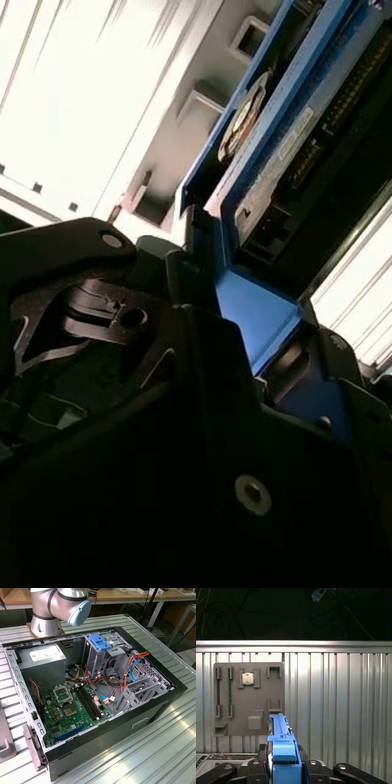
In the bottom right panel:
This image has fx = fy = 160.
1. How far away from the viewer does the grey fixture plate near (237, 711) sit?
Roughly 47.5 cm from the viewpoint.
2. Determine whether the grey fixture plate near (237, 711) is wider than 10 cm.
yes
